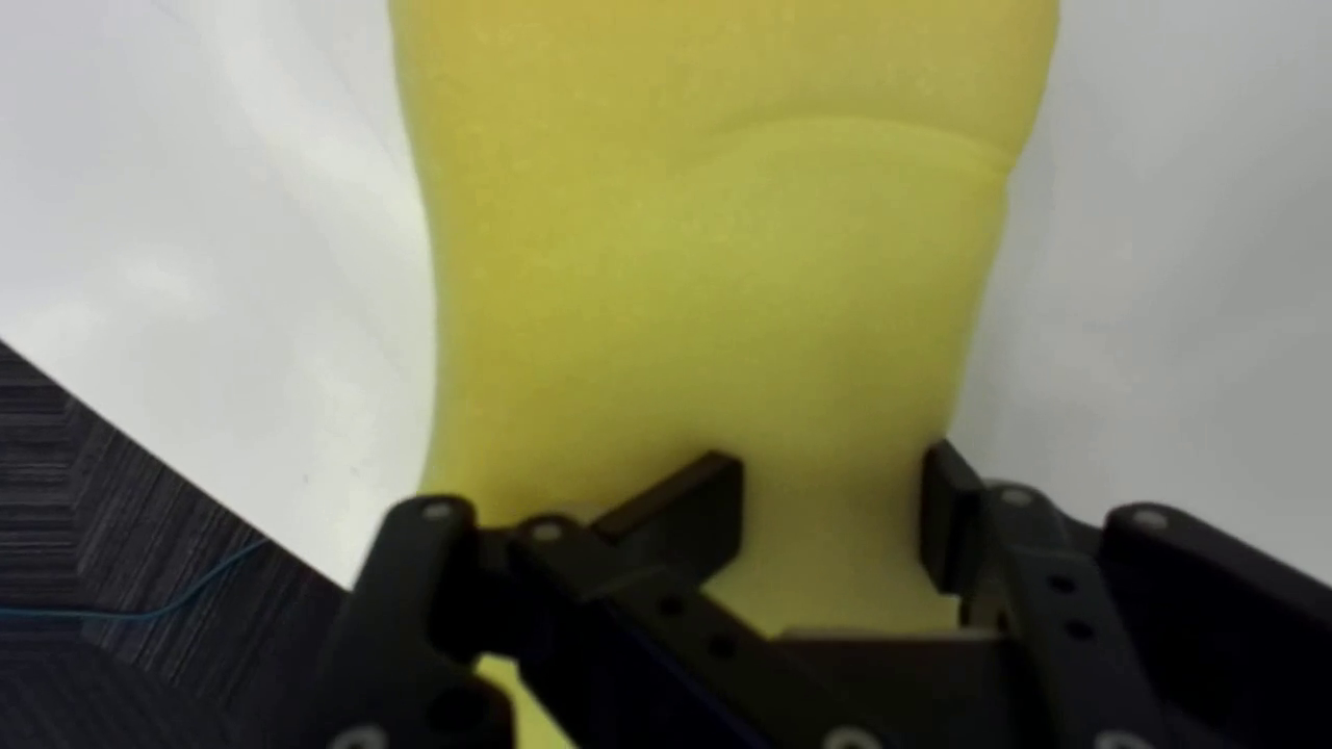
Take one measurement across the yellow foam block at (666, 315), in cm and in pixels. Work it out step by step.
Physical size ≈ 11.3 cm
Edge pixels: (440, 315), (974, 315)
Apparent size = 974 − 440 = 534 px
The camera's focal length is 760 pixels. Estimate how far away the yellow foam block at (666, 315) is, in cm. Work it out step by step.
Depth = focal length × physical size ÷ apparent size = 760 × 11.3 ÷ 534 = 16.1 cm
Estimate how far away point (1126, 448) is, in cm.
22.1
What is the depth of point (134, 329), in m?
0.20
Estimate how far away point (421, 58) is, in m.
0.15
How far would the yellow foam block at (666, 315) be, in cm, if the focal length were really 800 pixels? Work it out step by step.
Depth = focal length × physical size ÷ apparent size = 800 × 11.3 ÷ 534 = 16.9 cm
